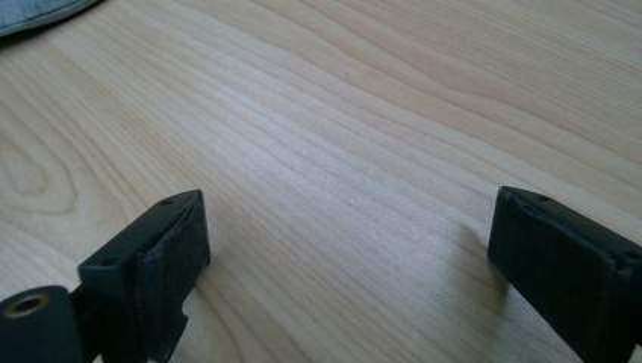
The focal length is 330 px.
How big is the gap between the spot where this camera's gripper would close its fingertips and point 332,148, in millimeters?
19

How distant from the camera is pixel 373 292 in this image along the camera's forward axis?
0.310 ft

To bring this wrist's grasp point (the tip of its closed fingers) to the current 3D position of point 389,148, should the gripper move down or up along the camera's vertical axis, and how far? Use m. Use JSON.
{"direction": "up", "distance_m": 0.018}

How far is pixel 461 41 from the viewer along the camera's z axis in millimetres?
144

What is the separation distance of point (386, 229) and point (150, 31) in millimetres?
136

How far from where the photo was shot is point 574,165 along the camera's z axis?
113mm

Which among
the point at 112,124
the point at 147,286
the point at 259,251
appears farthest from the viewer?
the point at 112,124

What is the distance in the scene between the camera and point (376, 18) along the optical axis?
0.496ft

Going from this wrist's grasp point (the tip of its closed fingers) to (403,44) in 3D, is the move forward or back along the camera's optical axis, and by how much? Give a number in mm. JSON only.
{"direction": "forward", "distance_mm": 31}

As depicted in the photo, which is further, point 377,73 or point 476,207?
point 377,73

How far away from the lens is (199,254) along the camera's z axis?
3.22 inches

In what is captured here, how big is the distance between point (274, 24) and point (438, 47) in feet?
0.241

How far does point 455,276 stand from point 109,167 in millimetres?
120

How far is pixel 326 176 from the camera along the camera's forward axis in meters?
0.112

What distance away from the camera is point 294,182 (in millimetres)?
111

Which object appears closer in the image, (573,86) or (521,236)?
(521,236)

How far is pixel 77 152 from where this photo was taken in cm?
11.8

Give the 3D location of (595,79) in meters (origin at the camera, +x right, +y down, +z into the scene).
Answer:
(0.112, -0.041, 0.133)

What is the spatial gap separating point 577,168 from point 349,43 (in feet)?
0.327

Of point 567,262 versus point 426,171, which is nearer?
point 567,262

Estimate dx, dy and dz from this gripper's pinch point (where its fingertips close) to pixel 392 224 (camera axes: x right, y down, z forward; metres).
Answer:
(0.014, 0.007, -0.008)

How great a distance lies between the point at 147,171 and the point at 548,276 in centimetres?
11.9

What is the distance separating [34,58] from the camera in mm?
140

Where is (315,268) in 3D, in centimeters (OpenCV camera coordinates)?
(-0.1, 2.6, 9.8)

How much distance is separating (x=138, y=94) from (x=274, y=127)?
0.190 feet

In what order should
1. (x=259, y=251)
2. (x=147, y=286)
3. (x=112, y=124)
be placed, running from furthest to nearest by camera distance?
1. (x=112, y=124)
2. (x=259, y=251)
3. (x=147, y=286)

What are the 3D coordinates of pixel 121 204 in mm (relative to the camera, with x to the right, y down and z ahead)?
(-65, 8, 108)
